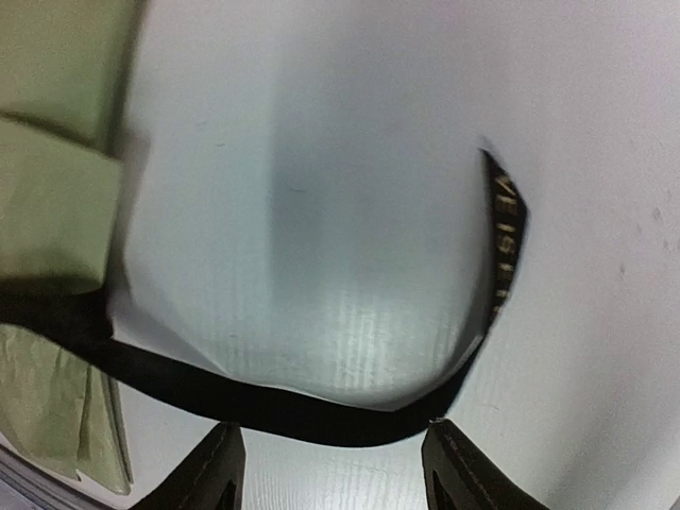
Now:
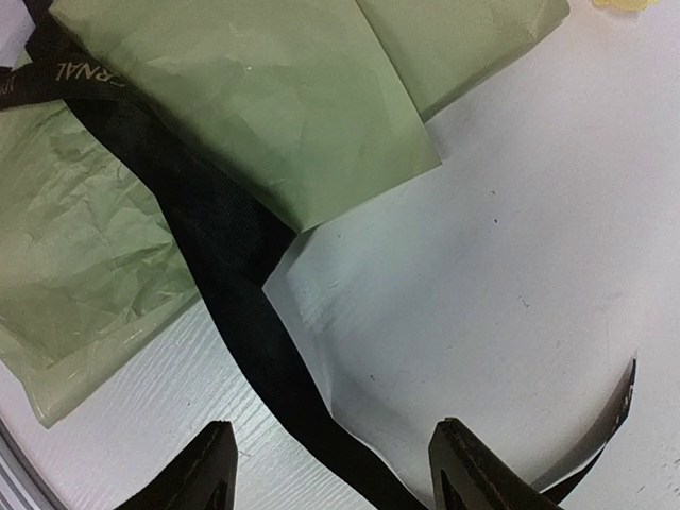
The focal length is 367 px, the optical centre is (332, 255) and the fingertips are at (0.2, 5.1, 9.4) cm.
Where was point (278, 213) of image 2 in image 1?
[83, 286]
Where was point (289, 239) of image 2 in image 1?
[102, 296]
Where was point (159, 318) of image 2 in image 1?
[100, 388]
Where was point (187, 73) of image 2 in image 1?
out of view
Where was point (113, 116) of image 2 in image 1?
out of view
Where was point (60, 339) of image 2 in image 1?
[71, 442]
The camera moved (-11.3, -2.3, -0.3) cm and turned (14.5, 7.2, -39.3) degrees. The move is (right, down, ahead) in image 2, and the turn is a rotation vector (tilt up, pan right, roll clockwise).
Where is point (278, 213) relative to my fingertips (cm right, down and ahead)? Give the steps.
Match in image 1: (83, 286)
Lens distortion: too large to triangulate
Estimated depth ≈ 14.5 cm
Right of the camera = (x - centre x) · depth / focal length = (278 - 332) · 14.5 / 367 = -2.1 cm
Down from the camera = (y - centre y) · depth / focal length = (213 - 255) · 14.5 / 367 = -1.7 cm
Offset = (right, down, depth) - fingertips = (-2.1, -1.7, 14.5) - (0.2, 5.1, 9.4) = (-2.3, -6.8, 5.1) cm
Between the fingers? no
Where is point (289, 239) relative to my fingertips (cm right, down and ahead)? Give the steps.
Match in image 1: (102, 296)
Lens distortion: too large to triangulate
Estimated depth ≈ 14.3 cm
Right of the camera = (x - centre x) · depth / focal length = (289 - 332) · 14.3 / 367 = -1.7 cm
Down from the camera = (y - centre y) · depth / focal length = (239 - 255) · 14.3 / 367 = -0.6 cm
Offset = (right, down, depth) - fingertips = (-1.7, -0.6, 14.3) - (0.2, 5.1, 9.4) = (-1.9, -5.7, 4.9) cm
Between the fingers? no
